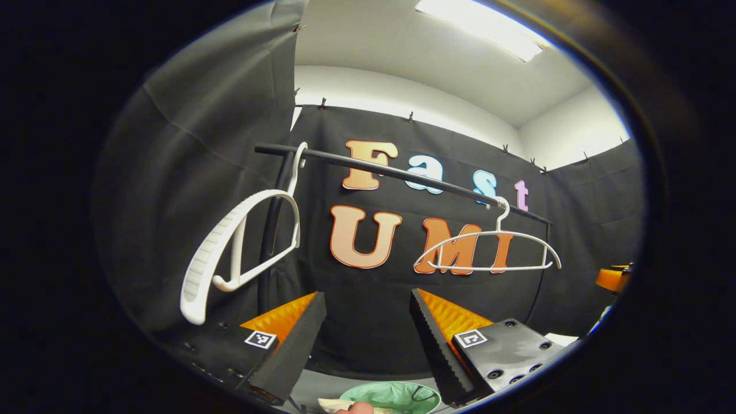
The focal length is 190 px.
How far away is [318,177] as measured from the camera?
0.911 metres

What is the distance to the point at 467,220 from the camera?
0.872m

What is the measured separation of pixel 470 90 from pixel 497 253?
191.3cm

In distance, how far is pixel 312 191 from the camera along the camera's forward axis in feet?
2.986

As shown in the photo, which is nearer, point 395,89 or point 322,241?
point 322,241

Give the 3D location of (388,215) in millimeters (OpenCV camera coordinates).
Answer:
(96, 32, 860)

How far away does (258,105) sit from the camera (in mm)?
504

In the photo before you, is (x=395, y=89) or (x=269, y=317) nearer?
(x=269, y=317)

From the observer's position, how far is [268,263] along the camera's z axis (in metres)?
0.192

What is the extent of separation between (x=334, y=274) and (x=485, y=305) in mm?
874

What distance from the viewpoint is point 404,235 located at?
848 mm

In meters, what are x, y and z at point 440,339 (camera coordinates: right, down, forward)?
(0.038, 0.078, 0.069)

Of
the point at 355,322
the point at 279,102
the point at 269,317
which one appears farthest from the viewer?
the point at 355,322

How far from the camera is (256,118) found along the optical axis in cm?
54.5

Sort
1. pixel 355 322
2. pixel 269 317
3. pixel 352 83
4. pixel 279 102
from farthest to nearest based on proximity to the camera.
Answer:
pixel 352 83 → pixel 355 322 → pixel 279 102 → pixel 269 317

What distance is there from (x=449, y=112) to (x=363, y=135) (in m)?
1.164

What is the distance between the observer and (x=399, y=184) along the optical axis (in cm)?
90.2

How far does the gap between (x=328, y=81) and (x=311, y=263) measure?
1722mm

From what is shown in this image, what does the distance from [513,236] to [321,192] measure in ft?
3.954

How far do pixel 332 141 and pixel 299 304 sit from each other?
0.978 m

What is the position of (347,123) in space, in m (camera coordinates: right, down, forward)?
(-0.120, -0.576, 0.972)

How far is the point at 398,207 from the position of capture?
87.5 cm

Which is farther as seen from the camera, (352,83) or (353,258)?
(352,83)
